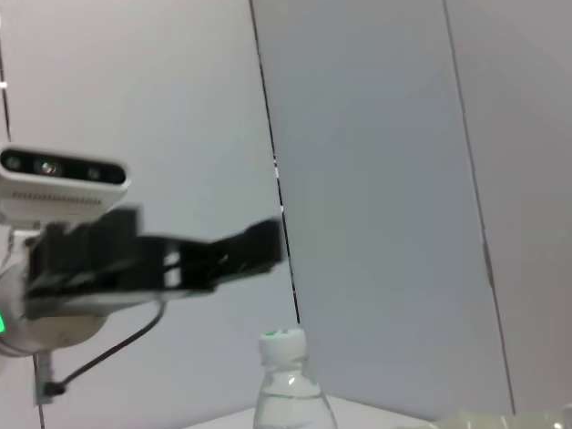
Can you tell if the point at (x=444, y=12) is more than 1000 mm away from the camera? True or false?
False

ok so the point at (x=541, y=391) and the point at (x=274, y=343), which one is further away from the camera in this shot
The point at (x=541, y=391)

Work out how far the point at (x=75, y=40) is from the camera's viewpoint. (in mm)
820 mm

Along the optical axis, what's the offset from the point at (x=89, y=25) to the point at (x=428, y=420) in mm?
-138 mm

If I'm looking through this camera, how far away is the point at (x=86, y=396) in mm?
778 mm

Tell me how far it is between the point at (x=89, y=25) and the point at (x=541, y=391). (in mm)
766 mm

